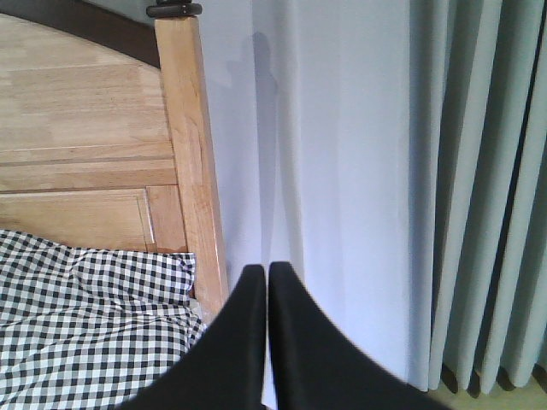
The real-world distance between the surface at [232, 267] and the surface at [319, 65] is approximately 18.5 inches.
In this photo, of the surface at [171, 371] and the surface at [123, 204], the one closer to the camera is the surface at [171, 371].
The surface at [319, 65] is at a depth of 31.6 inches.
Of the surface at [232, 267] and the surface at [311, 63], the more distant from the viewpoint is the surface at [232, 267].
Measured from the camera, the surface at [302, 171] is 32.8 inches away.
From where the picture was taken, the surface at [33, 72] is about 29.3 inches away.
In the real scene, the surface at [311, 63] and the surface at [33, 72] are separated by 19.4 inches, point to point.
